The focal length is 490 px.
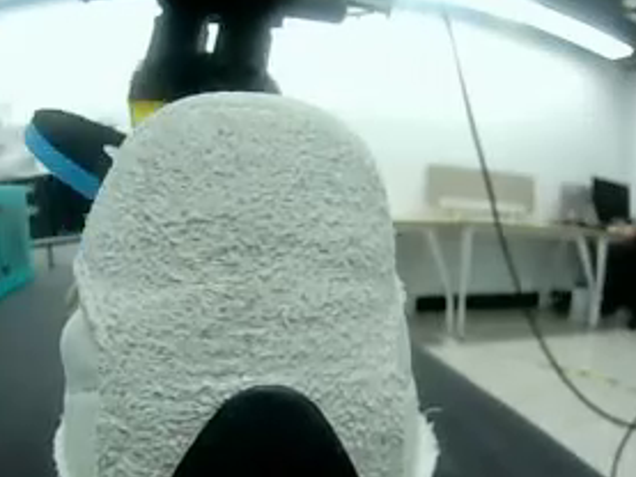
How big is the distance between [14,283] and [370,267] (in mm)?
685

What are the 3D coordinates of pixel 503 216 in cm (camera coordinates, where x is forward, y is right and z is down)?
(370.9, 148.4, -23.4)

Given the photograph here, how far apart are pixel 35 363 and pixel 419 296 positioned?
3491mm

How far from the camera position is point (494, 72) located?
370.0cm

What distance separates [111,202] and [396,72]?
3.647 m

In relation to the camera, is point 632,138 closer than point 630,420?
No

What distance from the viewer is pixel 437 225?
2886 mm

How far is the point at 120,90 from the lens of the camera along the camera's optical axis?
2.892 meters

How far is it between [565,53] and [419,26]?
5.134 feet

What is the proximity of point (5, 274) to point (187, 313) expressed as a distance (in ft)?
2.100

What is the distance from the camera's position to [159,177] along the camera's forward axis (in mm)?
92

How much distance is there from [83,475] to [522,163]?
4.187m

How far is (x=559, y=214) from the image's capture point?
155.17 inches

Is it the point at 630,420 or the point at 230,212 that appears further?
the point at 630,420

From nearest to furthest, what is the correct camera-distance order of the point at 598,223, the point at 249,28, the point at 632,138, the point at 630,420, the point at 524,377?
the point at 249,28, the point at 630,420, the point at 524,377, the point at 598,223, the point at 632,138

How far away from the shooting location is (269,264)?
0.091 meters

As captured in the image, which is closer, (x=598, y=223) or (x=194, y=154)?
(x=194, y=154)

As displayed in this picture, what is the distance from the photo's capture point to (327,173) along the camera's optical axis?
99 millimetres

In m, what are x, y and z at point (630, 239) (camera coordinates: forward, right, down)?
(3.480, 2.614, -0.161)

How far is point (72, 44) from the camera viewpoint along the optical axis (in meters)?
2.788

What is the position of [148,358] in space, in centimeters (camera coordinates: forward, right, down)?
(8.2, -3.1, 2.1)

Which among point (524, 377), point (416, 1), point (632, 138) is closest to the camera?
point (524, 377)

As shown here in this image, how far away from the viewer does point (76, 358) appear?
8.4cm
